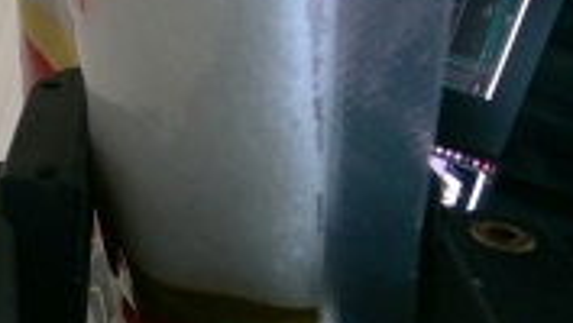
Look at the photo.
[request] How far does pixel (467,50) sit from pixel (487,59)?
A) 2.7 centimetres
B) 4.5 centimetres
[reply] B) 4.5 centimetres
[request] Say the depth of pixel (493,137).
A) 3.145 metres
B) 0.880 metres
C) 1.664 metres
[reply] C) 1.664 metres
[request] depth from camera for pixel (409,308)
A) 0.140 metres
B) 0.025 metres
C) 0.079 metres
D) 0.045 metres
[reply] C) 0.079 metres
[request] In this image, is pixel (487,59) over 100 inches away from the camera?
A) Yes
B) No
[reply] B) No
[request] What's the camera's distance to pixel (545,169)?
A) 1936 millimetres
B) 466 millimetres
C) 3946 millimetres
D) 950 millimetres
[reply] A) 1936 millimetres
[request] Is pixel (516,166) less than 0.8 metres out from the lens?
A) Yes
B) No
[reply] B) No
